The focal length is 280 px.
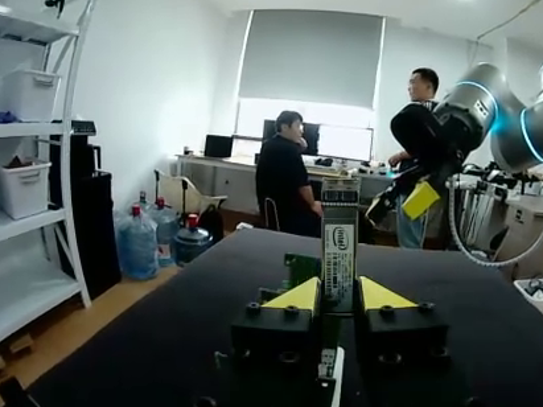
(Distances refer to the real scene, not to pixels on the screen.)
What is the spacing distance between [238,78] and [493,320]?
3.460m

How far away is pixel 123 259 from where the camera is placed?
1738mm

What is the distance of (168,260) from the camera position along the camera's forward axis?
194.4cm

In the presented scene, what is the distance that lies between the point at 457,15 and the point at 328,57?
1.558 m

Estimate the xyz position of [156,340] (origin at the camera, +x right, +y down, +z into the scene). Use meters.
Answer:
(-0.162, 0.180, 0.317)

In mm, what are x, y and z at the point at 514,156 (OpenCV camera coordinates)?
(388, -69, 318)

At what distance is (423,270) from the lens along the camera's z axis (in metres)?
0.540

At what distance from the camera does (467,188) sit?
2104 mm

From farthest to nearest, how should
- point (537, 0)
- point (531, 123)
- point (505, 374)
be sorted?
1. point (537, 0)
2. point (531, 123)
3. point (505, 374)

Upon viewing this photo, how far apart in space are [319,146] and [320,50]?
1.125 meters

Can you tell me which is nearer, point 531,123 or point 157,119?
point 531,123

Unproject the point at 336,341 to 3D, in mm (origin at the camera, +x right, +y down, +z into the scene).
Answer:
(45, 109, 195)

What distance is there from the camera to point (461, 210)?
88.36 inches

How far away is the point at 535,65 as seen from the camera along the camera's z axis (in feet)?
5.802

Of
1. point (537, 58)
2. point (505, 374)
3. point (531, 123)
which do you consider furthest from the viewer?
point (537, 58)

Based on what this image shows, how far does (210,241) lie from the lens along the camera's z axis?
1731mm

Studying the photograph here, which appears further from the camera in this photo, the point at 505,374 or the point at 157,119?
the point at 157,119

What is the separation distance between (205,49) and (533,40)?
3.827 meters

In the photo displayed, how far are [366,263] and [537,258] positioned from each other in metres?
1.732

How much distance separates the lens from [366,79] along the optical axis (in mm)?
2722

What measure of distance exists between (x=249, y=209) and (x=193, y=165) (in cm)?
86.1

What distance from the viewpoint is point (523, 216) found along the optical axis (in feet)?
4.313

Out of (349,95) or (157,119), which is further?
(349,95)
